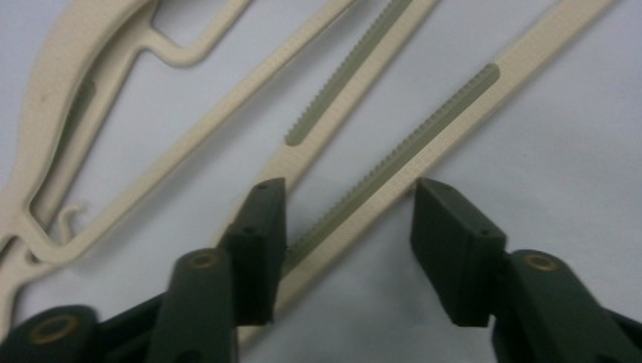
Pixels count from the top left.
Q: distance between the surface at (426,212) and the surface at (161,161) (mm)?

Around 93 millimeters.

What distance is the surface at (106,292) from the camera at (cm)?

Around 11.7 centimeters.

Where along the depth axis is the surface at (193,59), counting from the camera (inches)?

Around 4.8 inches.

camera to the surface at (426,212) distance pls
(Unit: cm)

Around 8.5 centimeters.

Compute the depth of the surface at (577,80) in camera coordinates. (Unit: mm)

Around 110 millimeters.

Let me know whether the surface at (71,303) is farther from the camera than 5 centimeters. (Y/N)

Y.

